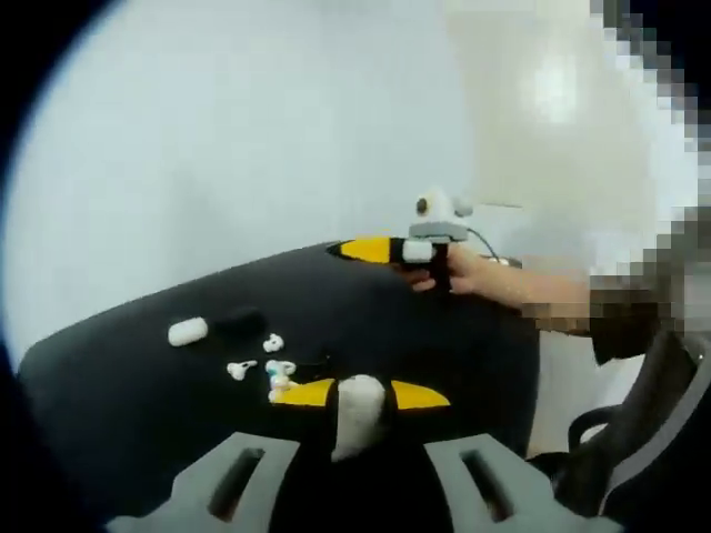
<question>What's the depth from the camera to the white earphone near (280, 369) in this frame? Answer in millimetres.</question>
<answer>185 millimetres</answer>
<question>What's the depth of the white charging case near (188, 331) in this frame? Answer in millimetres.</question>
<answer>231 millimetres</answer>
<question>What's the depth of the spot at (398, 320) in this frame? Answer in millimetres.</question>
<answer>292 millimetres</answer>
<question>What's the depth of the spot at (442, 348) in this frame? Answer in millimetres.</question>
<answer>229 millimetres</answer>
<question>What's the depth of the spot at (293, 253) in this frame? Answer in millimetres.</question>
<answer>712 millimetres</answer>
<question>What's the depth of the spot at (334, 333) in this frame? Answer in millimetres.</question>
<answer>266 millimetres</answer>
